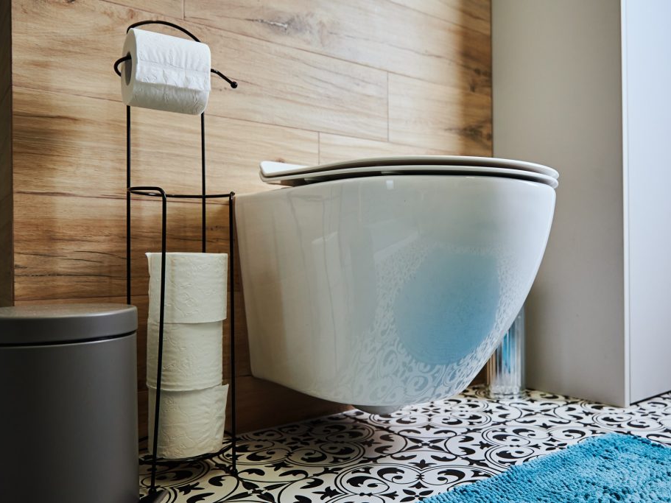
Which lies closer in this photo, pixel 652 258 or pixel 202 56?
pixel 202 56

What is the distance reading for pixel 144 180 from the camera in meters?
1.15

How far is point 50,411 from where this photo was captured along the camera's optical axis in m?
0.72

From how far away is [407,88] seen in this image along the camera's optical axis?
1570mm

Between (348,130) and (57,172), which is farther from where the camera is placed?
(348,130)

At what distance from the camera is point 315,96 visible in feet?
4.57

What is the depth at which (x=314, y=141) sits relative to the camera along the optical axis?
1.39 m

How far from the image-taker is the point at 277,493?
3.07 feet

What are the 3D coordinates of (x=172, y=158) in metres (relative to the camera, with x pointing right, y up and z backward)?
(-0.32, 0.19, -1.18)

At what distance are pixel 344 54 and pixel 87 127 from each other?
0.64 m

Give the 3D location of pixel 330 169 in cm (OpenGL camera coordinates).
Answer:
(-1, 13, -93)

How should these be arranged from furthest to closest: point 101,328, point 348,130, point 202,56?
1. point 348,130
2. point 202,56
3. point 101,328

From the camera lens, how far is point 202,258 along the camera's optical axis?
98cm

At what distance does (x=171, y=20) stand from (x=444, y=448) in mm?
1000

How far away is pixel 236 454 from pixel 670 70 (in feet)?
4.85

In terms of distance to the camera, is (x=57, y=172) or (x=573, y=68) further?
(x=573, y=68)

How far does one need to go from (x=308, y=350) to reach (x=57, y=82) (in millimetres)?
650

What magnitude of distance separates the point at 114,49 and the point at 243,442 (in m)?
0.81

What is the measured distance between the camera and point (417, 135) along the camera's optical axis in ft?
5.22

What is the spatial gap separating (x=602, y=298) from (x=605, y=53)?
62 centimetres

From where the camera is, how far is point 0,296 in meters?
1.15

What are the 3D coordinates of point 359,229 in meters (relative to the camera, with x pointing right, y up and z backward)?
(0.04, 0.03, -0.90)

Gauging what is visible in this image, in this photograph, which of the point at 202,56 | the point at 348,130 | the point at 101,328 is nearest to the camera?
the point at 101,328
